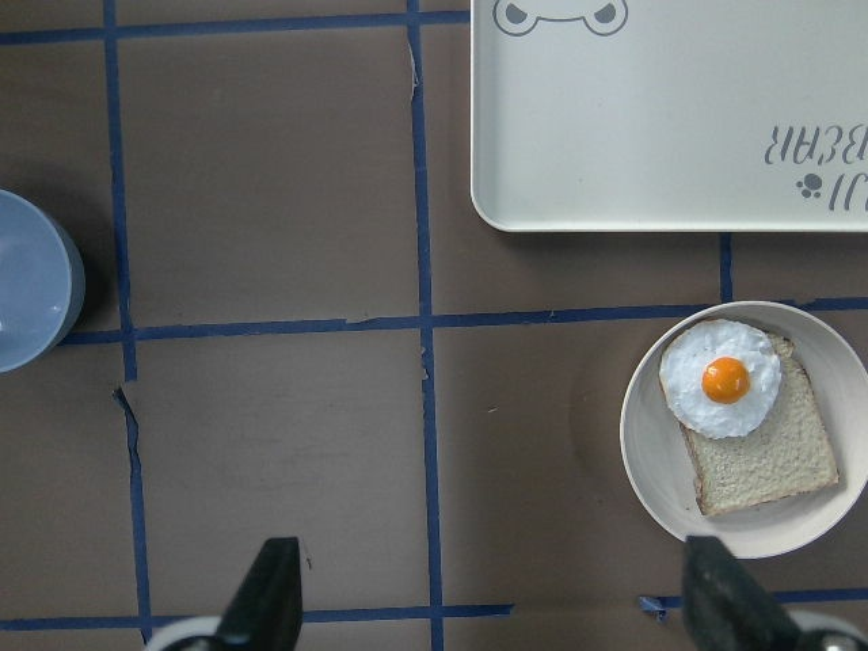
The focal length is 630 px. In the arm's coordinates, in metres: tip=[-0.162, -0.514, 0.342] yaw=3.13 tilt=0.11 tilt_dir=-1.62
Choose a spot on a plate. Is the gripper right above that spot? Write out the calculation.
Plate: pixel (776, 528)
Spot straight below the gripper: (455, 398)
Error right in the image ≈ 0.249 m
Error up in the image ≈ -0.105 m
Image right, in the arm's axes = (cos(yaw), sin(yaw)) = (cos(3.13), sin(3.13)) = (-1.000, 0.012)
Image up, in the arm's axes = (-sin(yaw), cos(yaw)) = (-0.012, -1.000)
Move = error right · image right + error up · image up = 0.249 · (-1.000, 0.012) + (-0.105) · (-0.012, -1.000) = (-0.248, 0.108) m
Target = tip + move = (-0.162, -0.514) + (-0.248, 0.108) = (-0.410, -0.406) m
Length of the move = √((-0.248)² + 0.108²) = 0.270 m
Lined up (within 0.02 m)? 0.270 ≥ 0.02, so no
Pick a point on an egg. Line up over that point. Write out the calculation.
Egg: pixel (722, 365)
Spot straight below the gripper: (455, 398)
Error right in the image ≈ 0.199 m
Error up in the image ≈ 0.025 m
Image right, in the arm's axes = (cos(yaw), sin(yaw)) = (cos(3.13), sin(3.13)) = (-1.000, 0.012)
Image up, in the arm's axes = (-sin(yaw), cos(yaw)) = (-0.012, -1.000)
Move = error right · image right + error up · image up = 0.199 · (-1.000, 0.012) + 0.025 · (-0.012, -1.000) = (-0.199, -0.023) m
Target = tip + move = (-0.162, -0.514) + (-0.199, -0.023) = (-0.361, -0.537) m
Length of the move = √((-0.199)² + (-0.023)²) = 0.200 m
Lined up already (within 0.02 m)? 0.200 ≥ 0.02, so no
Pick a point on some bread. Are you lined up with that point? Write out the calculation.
Bread: pixel (784, 460)
Spot straight below the gripper: (455, 398)
Error right in the image ≈ 0.253 m
Error up in the image ≈ -0.051 m
Image right, in the arm's axes = (cos(yaw), sin(yaw)) = (cos(3.13), sin(3.13)) = (-1.000, 0.012)
Image up, in the arm's axes = (-sin(yaw), cos(yaw)) = (-0.012, -1.000)
Move = error right · image right + error up · image up = 0.253 · (-1.000, 0.012) + (-0.051) · (-0.012, -1.000) = (-0.252, 0.054) m
Target = tip + move = (-0.162, -0.514) + (-0.252, 0.054) = (-0.414, -0.460) m
Length of the move = √((-0.252)² + 0.054²) = 0.258 m
Lined up (within 0.02 m)? 0.258 ≥ 0.02, so no
